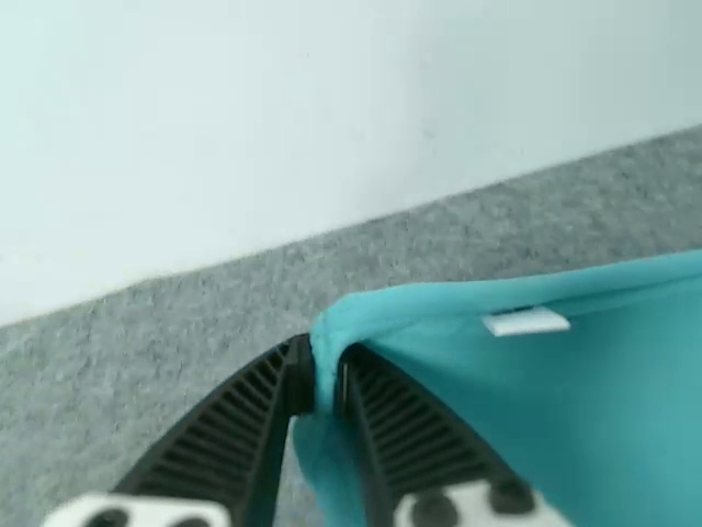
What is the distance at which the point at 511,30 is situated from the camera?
0.211 meters

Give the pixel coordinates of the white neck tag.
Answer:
(527,321)

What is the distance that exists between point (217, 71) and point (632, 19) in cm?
18.0

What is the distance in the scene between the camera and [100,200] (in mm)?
245

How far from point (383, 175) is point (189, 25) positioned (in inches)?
4.39

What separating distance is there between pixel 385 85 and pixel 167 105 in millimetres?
95

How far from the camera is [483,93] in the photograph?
0.231 m

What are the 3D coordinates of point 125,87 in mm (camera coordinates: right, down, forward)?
(-92, -73, 205)

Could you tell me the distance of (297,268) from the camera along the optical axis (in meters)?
0.260

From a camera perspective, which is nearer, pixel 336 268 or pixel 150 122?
pixel 150 122

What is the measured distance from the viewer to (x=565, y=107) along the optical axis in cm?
24.2

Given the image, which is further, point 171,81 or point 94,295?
point 94,295

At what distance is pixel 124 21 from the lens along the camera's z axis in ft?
0.611

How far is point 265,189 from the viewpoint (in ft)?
0.829

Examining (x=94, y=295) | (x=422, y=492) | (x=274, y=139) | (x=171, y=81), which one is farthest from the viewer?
(x=94, y=295)

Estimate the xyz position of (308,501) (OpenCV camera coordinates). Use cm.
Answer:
(-1.5, 8.9, 18.8)

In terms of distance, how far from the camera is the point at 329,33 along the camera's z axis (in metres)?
0.201

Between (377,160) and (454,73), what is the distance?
0.054 meters
